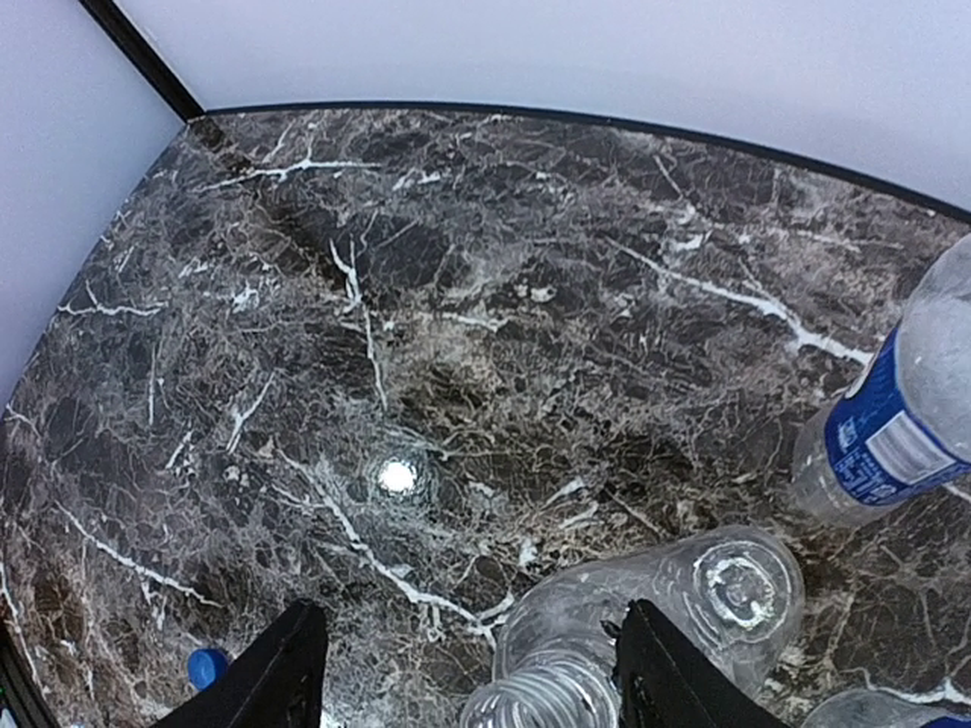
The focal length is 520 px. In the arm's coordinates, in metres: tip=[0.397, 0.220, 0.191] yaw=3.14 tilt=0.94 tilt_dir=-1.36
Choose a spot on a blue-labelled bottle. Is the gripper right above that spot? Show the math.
Blue-labelled bottle: at (895, 417)
Where the gripper would land: (574, 612)
Gap right in the picture ≈ 0.124 m
Gap up in the picture ≈ 0.045 m
Picture right, in the arm's axes = (cos(yaw), sin(yaw)) = (cos(3.14), sin(3.14)) = (-1.000, 0.002)
Picture up, in the arm's axes = (-sin(yaw), cos(yaw)) = (-0.002, -1.000)
Move = gap right × picture right + gap up × picture up = 0.124 × (-1.000, 0.002) + 0.045 × (-0.002, -1.000) = (-0.124, -0.045) m
New position = tip + move = (0.397, 0.220) + (-0.124, -0.045) = (0.273, 0.175) m
Length of the move = √((-0.124)² + (-0.045)²) = 0.132 m
Lined up (within 0.02 m)? 0.132 ≥ 0.02, so no
